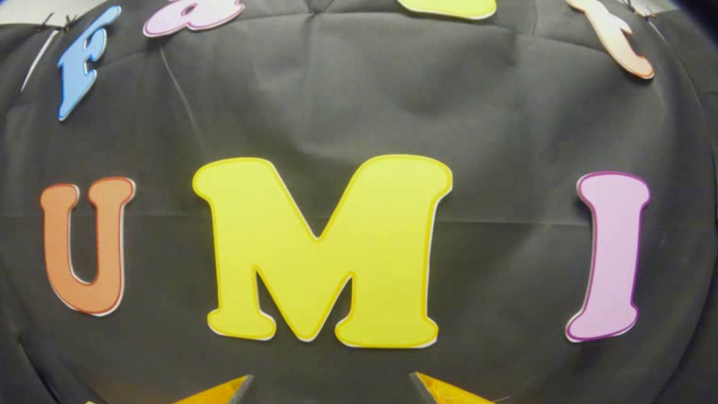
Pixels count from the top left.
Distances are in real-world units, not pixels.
**What's the length of the vector from point <352, 198> to point <452, 328>? Reply in plain English.**
The vector from point <352, 198> to point <452, 328> has a length of 24.0 cm.

**Estimate how far from the lens point <174, 294> is. Reply in plain English.**
Point <174, 294> has a depth from the camera of 37.4 cm.

**How far from the camera would you say point <340, 170> is? Reply in plain English.**
The z-distance from the camera to point <340, 170> is 38.5 cm.

**Determine the distance from point <284, 338> to point <174, 294>. Reply in plain English.**
In the real scene, point <284, 338> and point <174, 294> are separated by 18.8 cm, point to point.

**Say the depth of point <452, 328>. Reply in plain English.**
The z-distance from the camera to point <452, 328> is 36.3 cm.

**Estimate how far from the lens point <182, 48> is. Reply in plain English.**
From the viewpoint of this photo, point <182, 48> is 40.7 cm away.

**Point <284, 338> — depth? Reply in plain English.**
The depth of point <284, 338> is 36.8 cm.

